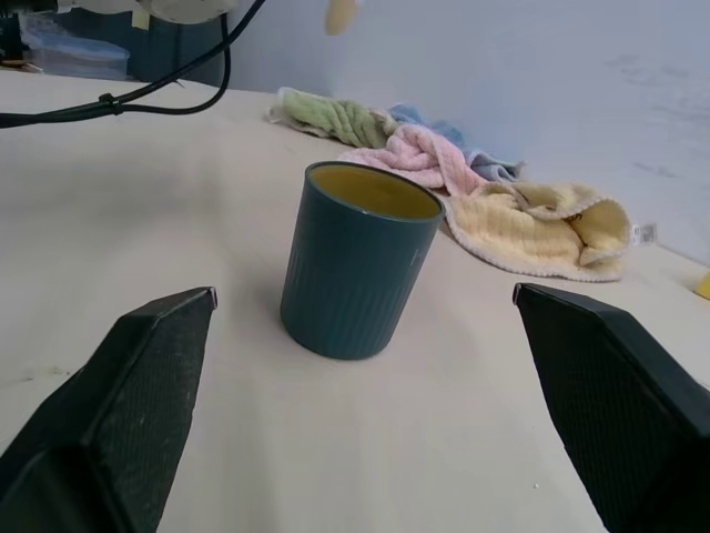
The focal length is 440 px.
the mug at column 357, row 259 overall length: 122mm
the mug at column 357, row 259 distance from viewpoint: 228mm
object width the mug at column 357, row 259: 74mm
